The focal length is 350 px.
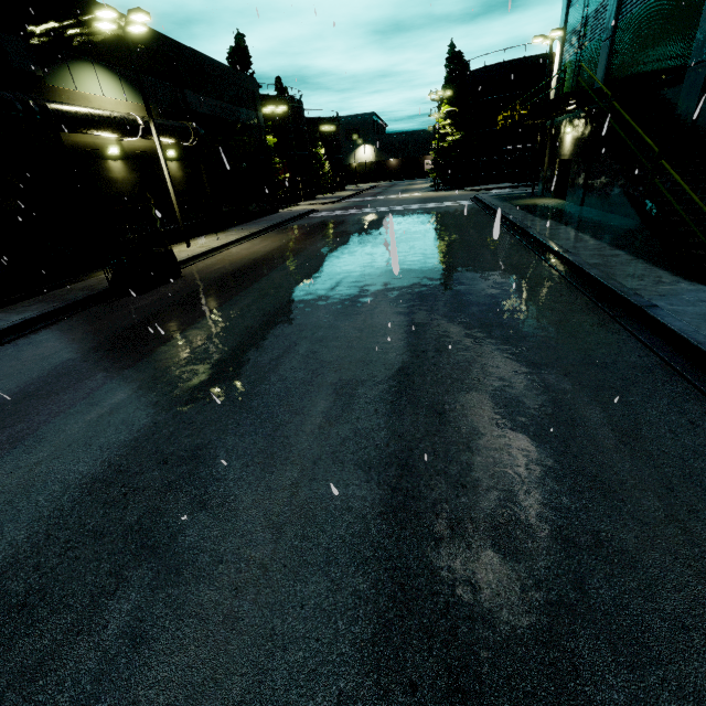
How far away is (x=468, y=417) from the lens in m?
4.89

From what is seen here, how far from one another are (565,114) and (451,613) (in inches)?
1137

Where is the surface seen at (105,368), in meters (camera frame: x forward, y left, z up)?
(7.36, 5.16, -0.33)

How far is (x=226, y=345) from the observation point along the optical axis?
7.84 m

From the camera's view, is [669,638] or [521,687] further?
[669,638]

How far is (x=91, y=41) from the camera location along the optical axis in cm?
1620

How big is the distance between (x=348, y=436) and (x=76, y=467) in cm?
365

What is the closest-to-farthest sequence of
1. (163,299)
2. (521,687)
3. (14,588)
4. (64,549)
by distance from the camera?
(521,687) < (14,588) < (64,549) < (163,299)

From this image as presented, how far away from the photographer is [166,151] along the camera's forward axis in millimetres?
20859

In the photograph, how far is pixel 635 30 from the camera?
1495cm

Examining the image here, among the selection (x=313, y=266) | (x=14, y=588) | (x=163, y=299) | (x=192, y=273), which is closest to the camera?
(x=14, y=588)

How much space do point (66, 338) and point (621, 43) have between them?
24957 mm

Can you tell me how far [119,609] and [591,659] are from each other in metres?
3.72

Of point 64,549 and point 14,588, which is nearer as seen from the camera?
point 14,588

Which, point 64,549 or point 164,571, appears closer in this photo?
point 164,571

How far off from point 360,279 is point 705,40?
12.9 meters

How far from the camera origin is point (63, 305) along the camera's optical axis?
1114 cm

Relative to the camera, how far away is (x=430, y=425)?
4816 mm

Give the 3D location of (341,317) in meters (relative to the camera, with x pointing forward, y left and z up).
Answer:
(8.76, 0.29, 0.89)

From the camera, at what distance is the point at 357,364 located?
652cm

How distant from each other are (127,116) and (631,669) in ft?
75.4

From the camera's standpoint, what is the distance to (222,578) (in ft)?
10.5

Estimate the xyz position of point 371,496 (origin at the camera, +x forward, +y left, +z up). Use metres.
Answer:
(3.85, -0.20, -1.57)
